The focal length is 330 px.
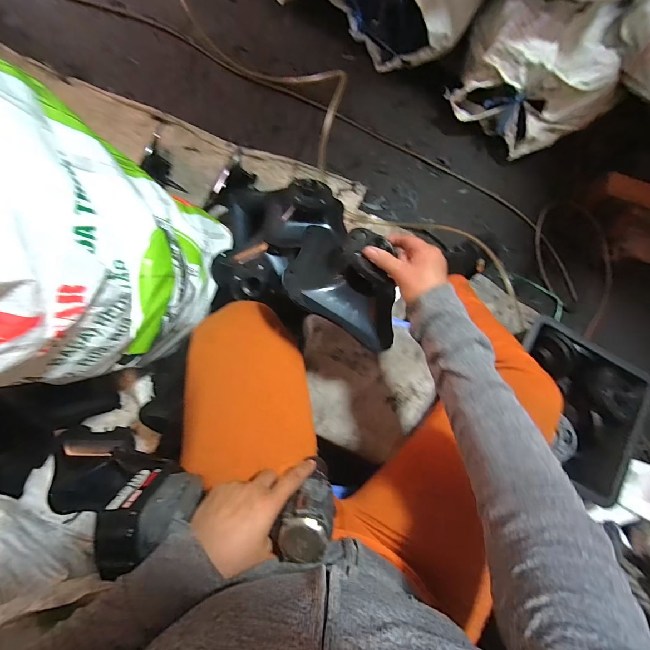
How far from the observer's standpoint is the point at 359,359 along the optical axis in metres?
0.582

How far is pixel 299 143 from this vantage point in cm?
91.5

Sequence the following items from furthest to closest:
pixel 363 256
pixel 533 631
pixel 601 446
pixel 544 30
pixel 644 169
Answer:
pixel 644 169 > pixel 544 30 > pixel 601 446 > pixel 363 256 > pixel 533 631

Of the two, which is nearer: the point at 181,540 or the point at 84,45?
the point at 181,540

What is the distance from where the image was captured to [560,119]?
2.537 ft

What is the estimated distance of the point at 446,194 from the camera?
3.052 ft

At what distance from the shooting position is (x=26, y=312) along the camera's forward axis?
237 millimetres

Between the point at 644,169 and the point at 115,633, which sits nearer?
the point at 115,633

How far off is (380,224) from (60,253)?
0.737m

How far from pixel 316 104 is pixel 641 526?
3.914 ft

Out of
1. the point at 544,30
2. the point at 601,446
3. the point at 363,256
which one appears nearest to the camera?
the point at 363,256

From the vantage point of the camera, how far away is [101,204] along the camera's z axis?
1.107 feet

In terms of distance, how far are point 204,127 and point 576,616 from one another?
3.740 feet

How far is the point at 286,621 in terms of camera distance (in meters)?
0.221

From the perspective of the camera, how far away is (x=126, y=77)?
93.8cm

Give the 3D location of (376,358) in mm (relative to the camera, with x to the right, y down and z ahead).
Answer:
(92, 59, 582)

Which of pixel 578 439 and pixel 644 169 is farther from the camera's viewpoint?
pixel 644 169

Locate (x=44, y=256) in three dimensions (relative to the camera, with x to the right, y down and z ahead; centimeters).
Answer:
(-21.7, -5.3, 25.4)

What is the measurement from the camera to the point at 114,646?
277 mm

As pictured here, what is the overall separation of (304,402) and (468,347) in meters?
0.266

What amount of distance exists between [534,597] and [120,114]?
1.225 metres

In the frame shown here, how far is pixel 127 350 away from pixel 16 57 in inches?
43.86

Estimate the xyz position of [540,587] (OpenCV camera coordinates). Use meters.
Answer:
(0.153, 0.186, 0.237)
